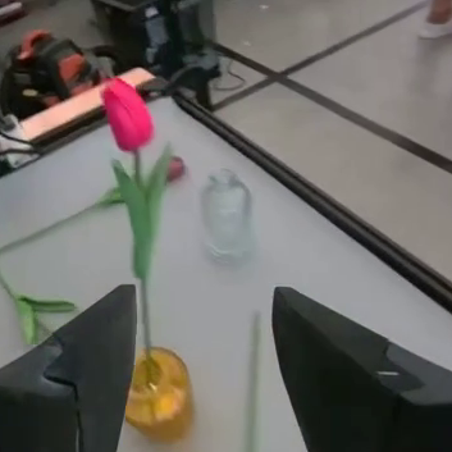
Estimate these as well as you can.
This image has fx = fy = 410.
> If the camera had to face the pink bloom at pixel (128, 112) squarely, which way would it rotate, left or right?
Left
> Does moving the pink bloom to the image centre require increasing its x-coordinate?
Yes
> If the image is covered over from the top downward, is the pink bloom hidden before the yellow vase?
Yes
